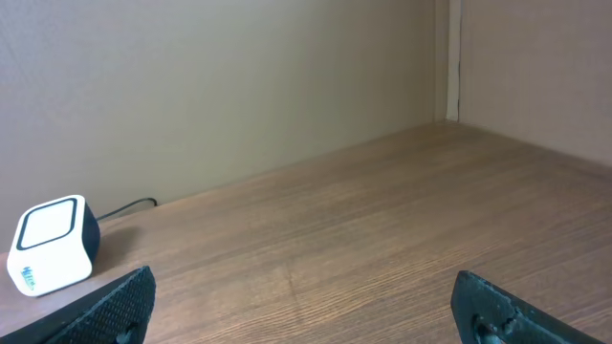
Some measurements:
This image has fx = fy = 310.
- point (37, 251) camera distance: 16.1 in.
- depth at point (540, 297): 11.0 in.
- 3D dist point (426, 283) to point (540, 297): 3.8 in.
- point (295, 16) depth (from camera): 21.7 in.
